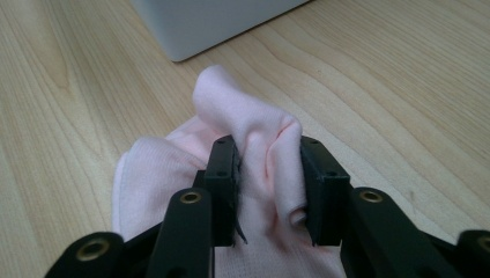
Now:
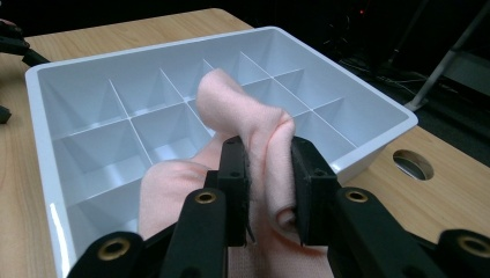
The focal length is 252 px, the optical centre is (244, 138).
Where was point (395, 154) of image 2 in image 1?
out of view
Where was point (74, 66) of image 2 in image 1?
out of view
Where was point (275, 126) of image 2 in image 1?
moved
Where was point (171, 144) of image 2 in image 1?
out of view
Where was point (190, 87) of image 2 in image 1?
out of view
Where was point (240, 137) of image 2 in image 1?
moved
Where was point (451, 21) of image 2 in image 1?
out of view
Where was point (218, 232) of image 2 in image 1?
on the gripper
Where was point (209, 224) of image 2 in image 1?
on the gripper
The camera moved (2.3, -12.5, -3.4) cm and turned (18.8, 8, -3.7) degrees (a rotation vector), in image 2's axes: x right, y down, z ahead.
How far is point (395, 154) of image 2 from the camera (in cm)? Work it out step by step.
In image 1: out of view, so can't triangulate
Depth by eye ~ 33.7 cm
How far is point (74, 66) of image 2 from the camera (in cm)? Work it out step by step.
In image 1: out of view, so can't triangulate
Depth by eye ~ 25.4 cm
